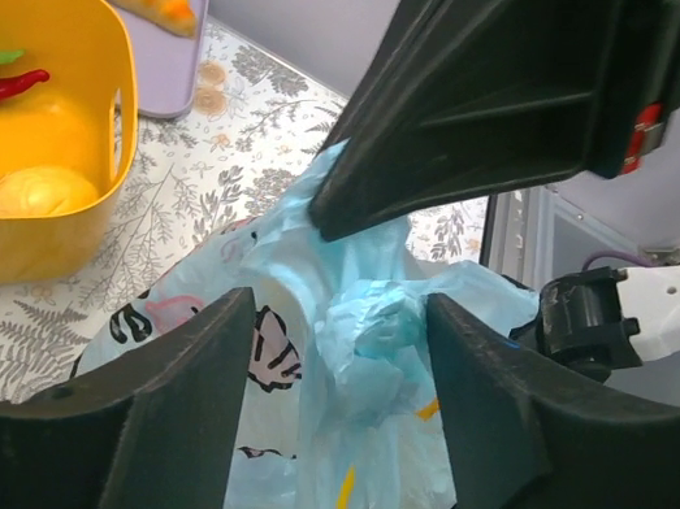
Figure out whether the point at x=611, y=209 or the point at x=118, y=268 is nearer the camera.
The point at x=118, y=268

Figure out whether the point at x=232, y=331 or the point at x=42, y=212 is nearer the camera.
The point at x=232, y=331

Figure out whether the point at x=151, y=64 or the point at x=96, y=239 is nearer the camera.
The point at x=96, y=239

So is the point at x=653, y=17 further from the camera than 0.05 meters, would you say? Answer yes or no.
Yes

